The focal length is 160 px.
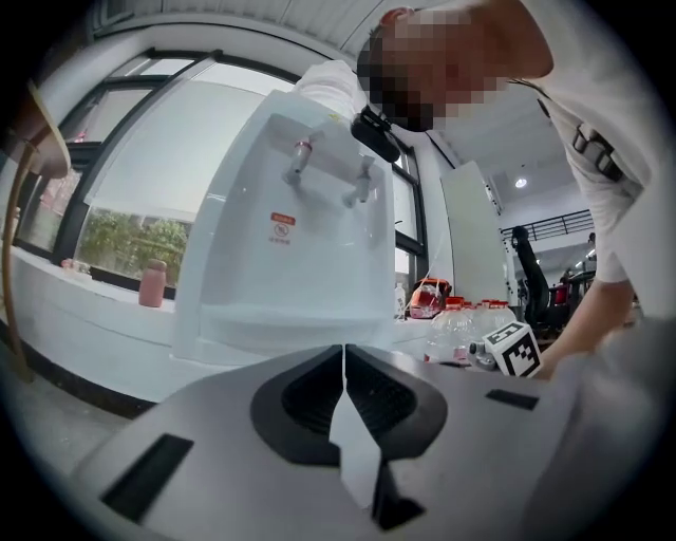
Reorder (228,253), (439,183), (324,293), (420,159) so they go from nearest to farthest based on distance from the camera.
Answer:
1. (228,253)
2. (324,293)
3. (439,183)
4. (420,159)

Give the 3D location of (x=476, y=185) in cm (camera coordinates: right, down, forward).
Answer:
(124.5, -77.0, 108.8)

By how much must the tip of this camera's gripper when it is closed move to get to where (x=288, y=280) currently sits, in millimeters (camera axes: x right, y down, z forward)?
(-74, -39, 90)

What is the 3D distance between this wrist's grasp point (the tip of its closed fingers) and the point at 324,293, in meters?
0.120

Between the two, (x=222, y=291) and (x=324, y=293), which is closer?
(x=222, y=291)

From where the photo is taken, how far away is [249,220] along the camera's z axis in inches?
6.89

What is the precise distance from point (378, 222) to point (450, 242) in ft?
4.411

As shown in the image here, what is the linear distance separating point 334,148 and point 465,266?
54.92 inches

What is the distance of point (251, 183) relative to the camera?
0.567 feet

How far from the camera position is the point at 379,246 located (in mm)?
278

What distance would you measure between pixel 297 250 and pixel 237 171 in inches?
4.88

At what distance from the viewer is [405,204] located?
1462mm

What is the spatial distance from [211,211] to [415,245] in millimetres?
1554

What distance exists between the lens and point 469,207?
1.141m

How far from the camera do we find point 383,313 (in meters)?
0.253

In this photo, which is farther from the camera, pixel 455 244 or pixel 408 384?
pixel 455 244

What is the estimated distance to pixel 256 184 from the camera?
0.586 feet

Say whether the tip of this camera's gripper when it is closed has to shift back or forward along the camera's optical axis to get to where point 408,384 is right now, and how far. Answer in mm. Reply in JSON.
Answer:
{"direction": "back", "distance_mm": 49}

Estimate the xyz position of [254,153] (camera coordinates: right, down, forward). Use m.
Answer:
(-0.113, -0.153, 0.167)

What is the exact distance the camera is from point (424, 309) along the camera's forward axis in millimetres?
1037

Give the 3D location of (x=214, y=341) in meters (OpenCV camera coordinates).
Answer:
(-0.121, 0.070, 0.123)

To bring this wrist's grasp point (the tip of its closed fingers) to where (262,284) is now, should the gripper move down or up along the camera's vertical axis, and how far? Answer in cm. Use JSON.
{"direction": "up", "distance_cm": 3.5}

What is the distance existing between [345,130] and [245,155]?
19.4 centimetres

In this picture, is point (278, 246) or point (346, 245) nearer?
point (278, 246)

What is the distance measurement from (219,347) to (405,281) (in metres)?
1.518

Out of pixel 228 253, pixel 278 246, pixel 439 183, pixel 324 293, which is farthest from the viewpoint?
pixel 439 183

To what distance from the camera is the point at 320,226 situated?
0.234 m
